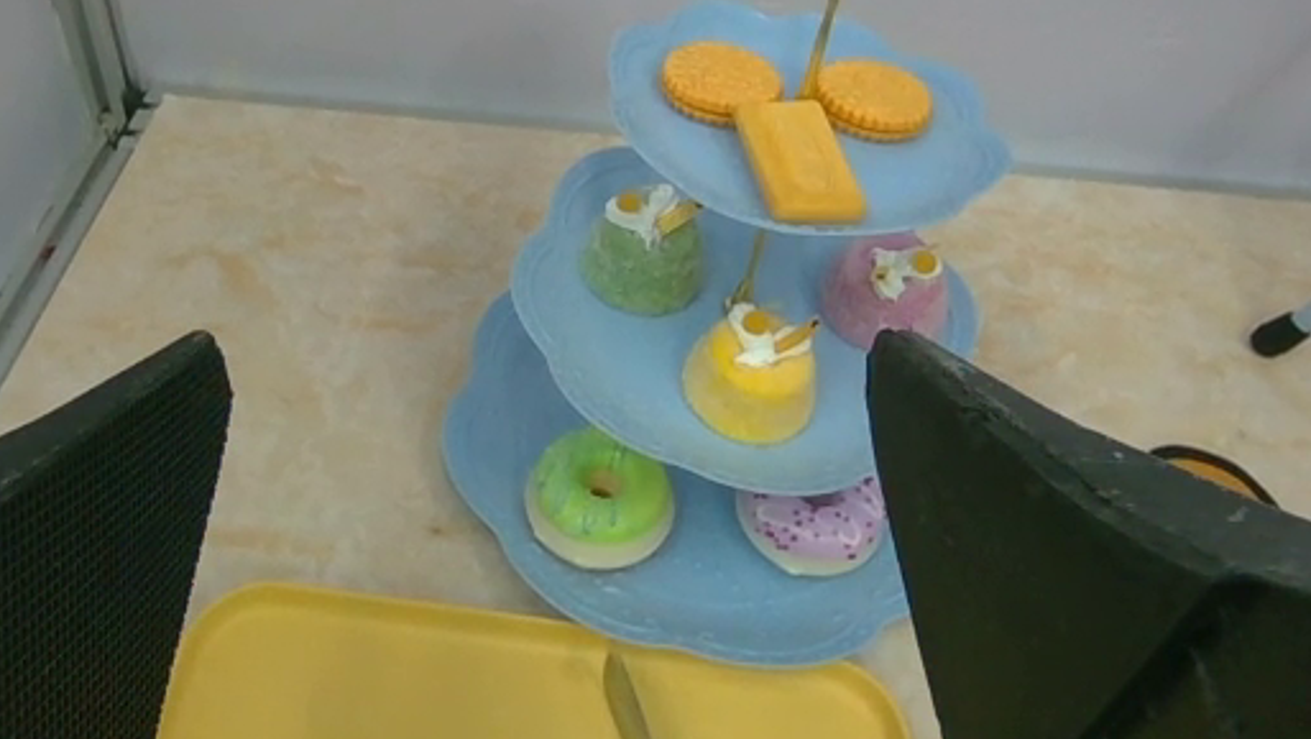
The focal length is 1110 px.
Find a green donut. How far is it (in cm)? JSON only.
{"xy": [599, 489], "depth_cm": 51.0}
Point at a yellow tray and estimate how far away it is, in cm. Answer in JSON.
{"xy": [435, 699], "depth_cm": 46.2}
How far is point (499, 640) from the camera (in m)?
0.482
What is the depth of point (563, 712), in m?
0.460
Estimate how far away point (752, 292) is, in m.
0.488
